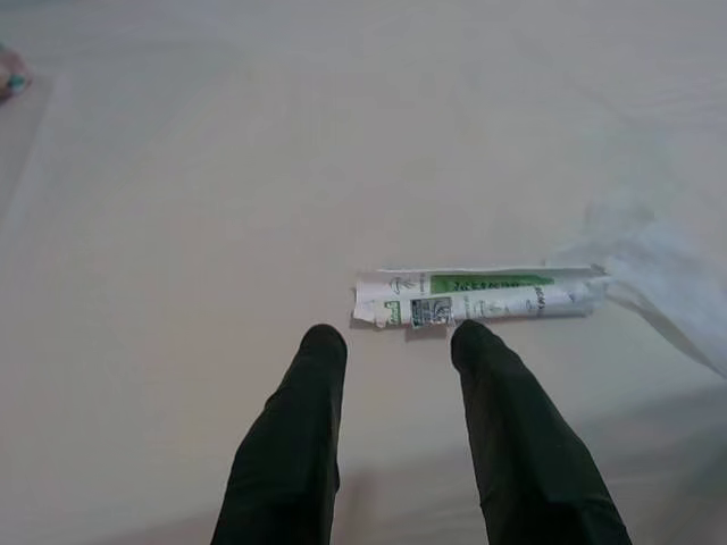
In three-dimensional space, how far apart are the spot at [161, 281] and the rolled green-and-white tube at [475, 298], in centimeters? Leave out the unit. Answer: 21.1
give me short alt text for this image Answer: Black gripper above a torn green-and-white wrapper
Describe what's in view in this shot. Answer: Two black gripper fingers reach in from the bottom over a pale, plain surface. Just ahead of them lies a torn, curled white wrapper with green printing, and a crumpled, translucent white piece sits at its right end. A small pinkish object is partly visible at the left edge.
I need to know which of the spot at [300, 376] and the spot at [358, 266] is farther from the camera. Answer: spot at [358, 266]
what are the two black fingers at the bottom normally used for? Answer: gripping and picking up objects
